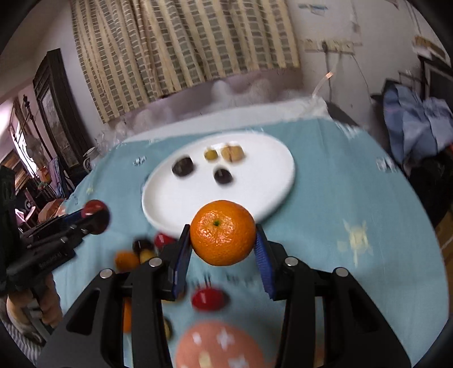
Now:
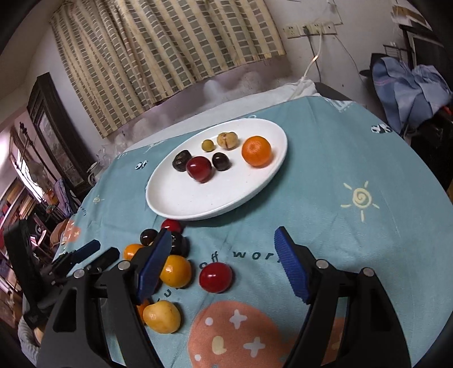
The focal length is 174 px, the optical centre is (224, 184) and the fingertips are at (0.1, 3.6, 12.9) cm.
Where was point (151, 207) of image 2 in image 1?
[146, 213]
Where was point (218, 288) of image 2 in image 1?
[209, 309]
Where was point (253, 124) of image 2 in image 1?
[260, 140]
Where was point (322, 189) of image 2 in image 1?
[320, 223]
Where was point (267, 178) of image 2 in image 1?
[268, 203]
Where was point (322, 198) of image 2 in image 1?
[319, 232]
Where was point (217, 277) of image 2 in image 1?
[209, 299]
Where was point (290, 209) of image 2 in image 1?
[287, 240]
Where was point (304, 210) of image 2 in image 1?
[300, 243]
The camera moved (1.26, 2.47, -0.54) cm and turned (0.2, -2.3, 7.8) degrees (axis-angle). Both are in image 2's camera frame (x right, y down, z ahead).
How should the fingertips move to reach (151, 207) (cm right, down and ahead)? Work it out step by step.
Match in image 1: (146, 213)
Lens distortion: too large to triangulate
Depth: about 24.5 cm
Right of the camera: about -10.9 cm
Down from the camera: about 3.3 cm
From the fingertips = (right, down, depth) - fingertips = (-10.9, 3.3, 24.5) - (0.1, 3.6, 12.9) = (-11.0, -0.3, 11.6) cm
Would closing now pinch that exact spot? no
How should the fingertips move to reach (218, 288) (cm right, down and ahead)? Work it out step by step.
Match in image 1: (209, 309)
Lens distortion: too large to triangulate
Depth: about 14.1 cm
Right of the camera: about -0.5 cm
Down from the camera: about 9.7 cm
From the fingertips = (right, down, depth) - fingertips = (-0.5, 9.7, 14.1) - (0.1, 3.6, 12.9) = (-0.6, 6.1, 1.2) cm
Would closing now pinch that exact spot? no
